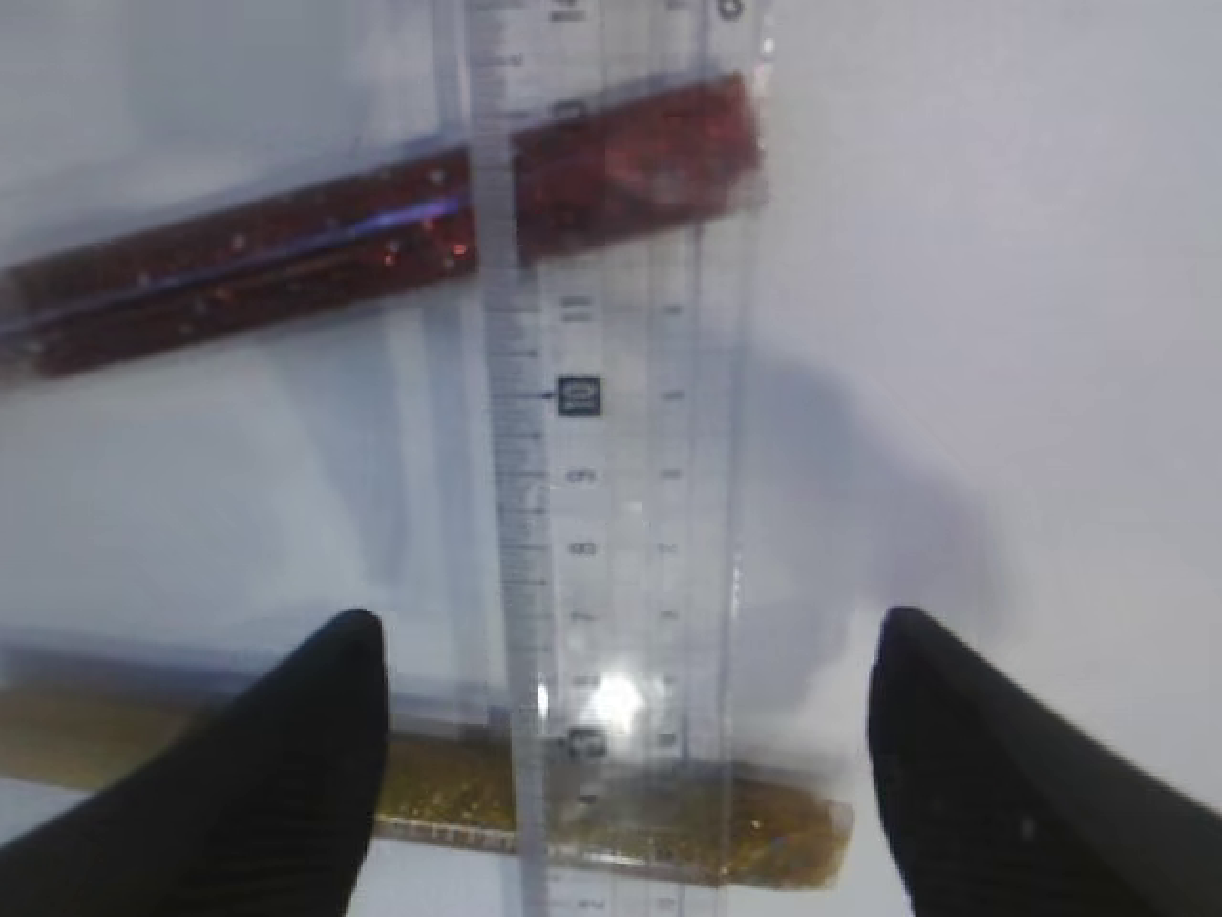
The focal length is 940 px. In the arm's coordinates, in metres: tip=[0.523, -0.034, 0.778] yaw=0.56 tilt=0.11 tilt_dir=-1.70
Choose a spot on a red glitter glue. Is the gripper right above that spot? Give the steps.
Red glitter glue: at (384, 218)
Going straight down, the gripper lands at: (632, 654)
Gap right in the image ~ -0.028 m
Gap up in the image ~ 0.057 m
Image right, in the arm's axes = (cos(yaw), sin(yaw)) = (cos(0.56), sin(0.56)) = (0.847, 0.531)
Image up, in the arm's axes = (-sin(yaw), cos(yaw)) = (-0.531, 0.847)
Move = gap right * image right + gap up * image up = -0.028 * (0.847, 0.531) + 0.057 * (-0.531, 0.847) = (-0.054, 0.033) m
New position = tip + move = (0.523, -0.034) + (-0.054, 0.033) = (0.469, -0.001) m
Distance to move = sqrt((-0.054)**2 + 0.033**2) = 0.063 m
Lined up (within 0.02 m)? 0.063 >= 0.02, so no
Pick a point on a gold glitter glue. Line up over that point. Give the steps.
Gold glitter glue: at (779, 833)
Going straight down, the gripper lands at: (632, 654)
Gap right in the image ~ 0.021 m
Gap up in the image ~ -0.032 m
Image right, in the arm's axes = (cos(yaw), sin(yaw)) = (cos(0.56), sin(0.56)) = (0.847, 0.531)
Image up, in the arm's axes = (-sin(yaw), cos(yaw)) = (-0.531, 0.847)
Move = gap right * image right + gap up * image up = 0.021 * (0.847, 0.531) + (-0.032) * (-0.531, 0.847) = (0.035, -0.016) m
New position = tip + move = (0.523, -0.034) + (0.035, -0.016) = (0.558, -0.050) m
Distance to move = sqrt(0.035**2 + (-0.016)**2) = 0.038 m
Already lined up (within 0.02 m)? 0.038 >= 0.02, so no
